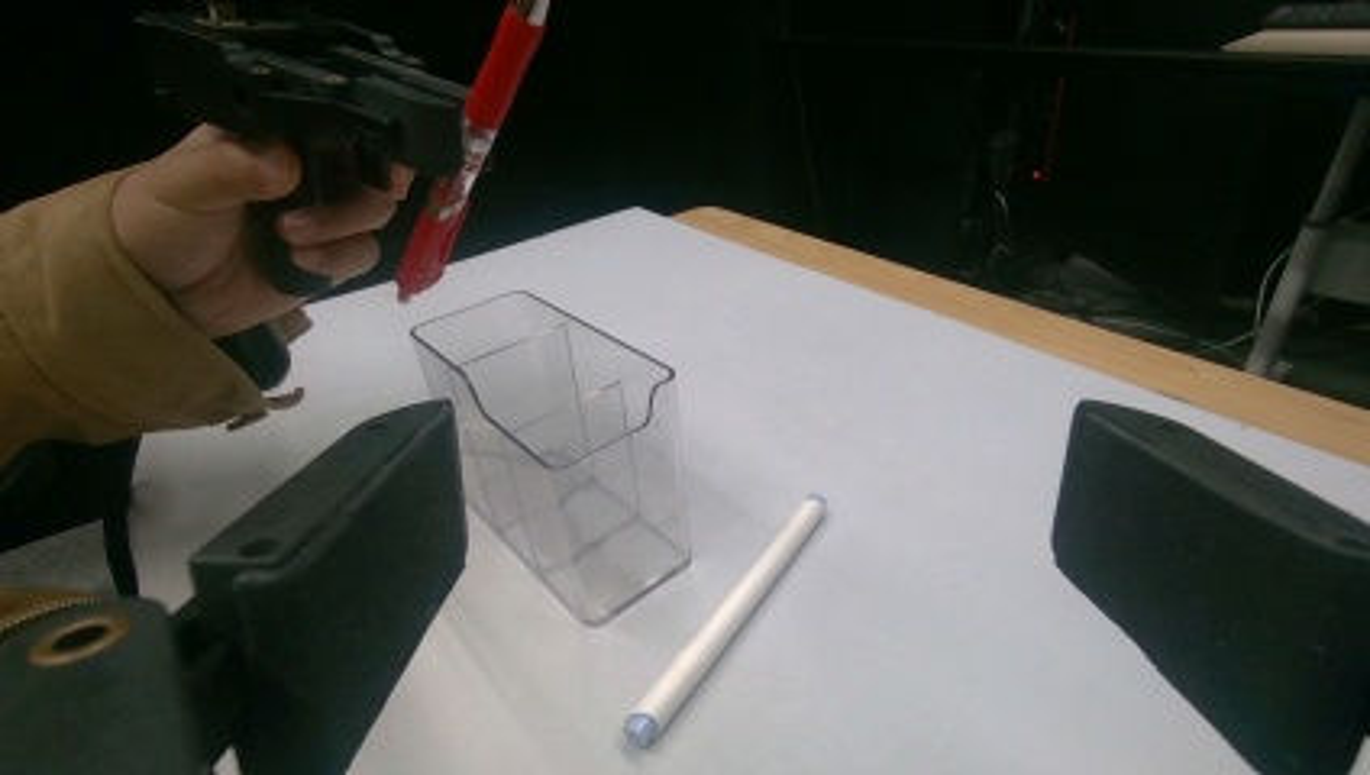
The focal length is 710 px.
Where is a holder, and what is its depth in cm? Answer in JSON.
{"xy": [557, 444], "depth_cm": 30.5}
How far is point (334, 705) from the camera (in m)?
0.066
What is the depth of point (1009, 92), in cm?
198.5
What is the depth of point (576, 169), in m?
1.378
